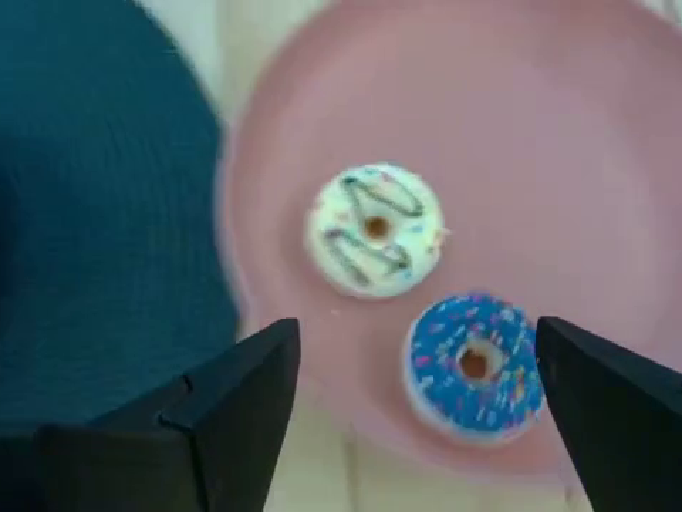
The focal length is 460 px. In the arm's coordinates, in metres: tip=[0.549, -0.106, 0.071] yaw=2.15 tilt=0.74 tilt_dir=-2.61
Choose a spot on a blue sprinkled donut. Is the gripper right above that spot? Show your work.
Blue sprinkled donut: pixel (473, 361)
Where the gripper would land: (409, 365)
Gap right in the image ≈ 0.021 m
Gap up in the image ≈ 0.001 m
Image right, in the arm's axes = (cos(yaw), sin(yaw)) = (cos(2.15), sin(2.15)) = (-0.547, 0.837)
Image up, in the arm's axes = (-sin(yaw), cos(yaw)) = (-0.837, -0.547)
Move = gap right * image right + gap up * image up = 0.021 * (-0.547, 0.837) + 0.001 * (-0.837, -0.547) = (-0.012, 0.017) m
Target = tip + move = (0.549, -0.106) + (-0.012, 0.017) = (0.537, -0.089) m
Distance to move = sqrt((-0.012)^2 + 0.017^2) = 0.021 m
Lined up (within 0.02 m)? 0.021 >= 0.02, so no
